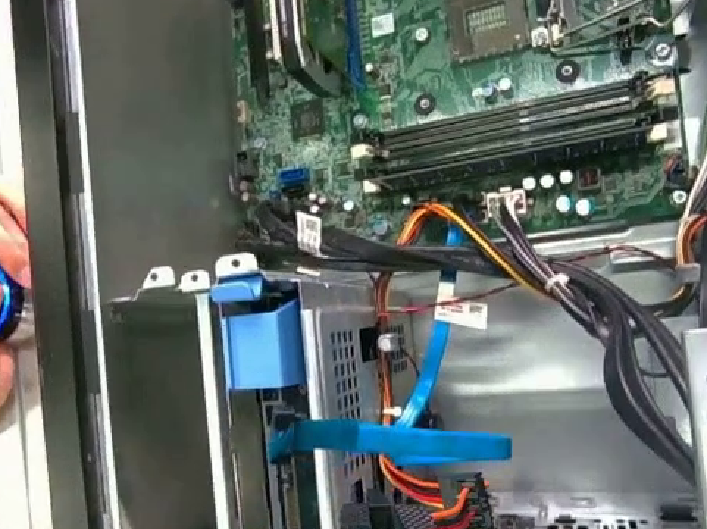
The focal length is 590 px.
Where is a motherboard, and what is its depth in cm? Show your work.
Location: (476, 80)
Edges: (238, 94), (678, 94)
Span in pixels = 678 - 238 = 440 px
True span ≈ 24.6 cm
Distance = focal length * true span / span in pixels = 590 * 24.6 / 440 = 33.0 cm
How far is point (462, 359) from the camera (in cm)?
33.6
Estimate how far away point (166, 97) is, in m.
0.296
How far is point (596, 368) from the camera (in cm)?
31.0
